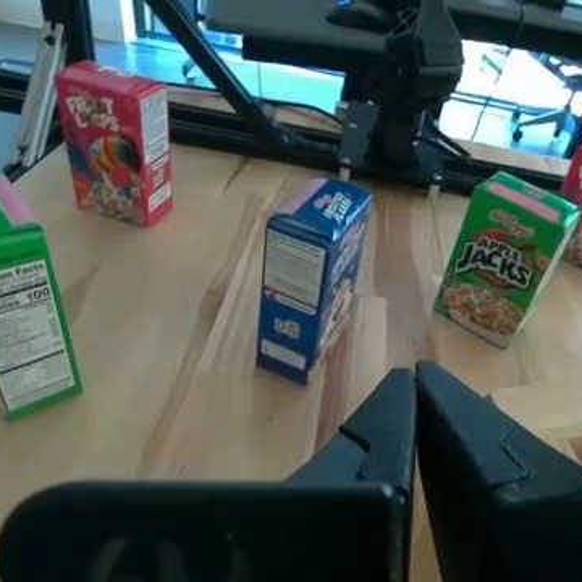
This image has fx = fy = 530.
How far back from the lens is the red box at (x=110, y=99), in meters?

About 0.405 meters.

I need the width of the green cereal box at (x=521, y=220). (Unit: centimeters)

About 7.4 centimeters.

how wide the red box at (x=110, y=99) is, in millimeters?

About 82 millimeters.

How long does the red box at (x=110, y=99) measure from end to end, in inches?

About 4.9 inches.

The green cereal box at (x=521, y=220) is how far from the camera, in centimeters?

About 37.5 centimeters.

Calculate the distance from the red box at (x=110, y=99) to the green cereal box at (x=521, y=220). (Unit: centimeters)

About 32.7 centimeters.

